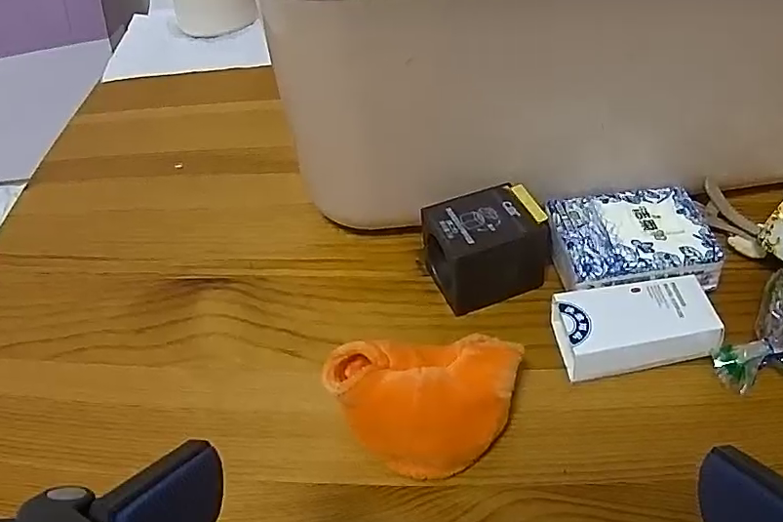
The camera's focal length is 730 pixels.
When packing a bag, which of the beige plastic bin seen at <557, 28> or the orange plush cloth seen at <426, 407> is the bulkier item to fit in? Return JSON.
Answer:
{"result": "the beige plastic bin"}
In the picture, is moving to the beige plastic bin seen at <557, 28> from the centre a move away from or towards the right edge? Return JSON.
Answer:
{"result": "towards"}
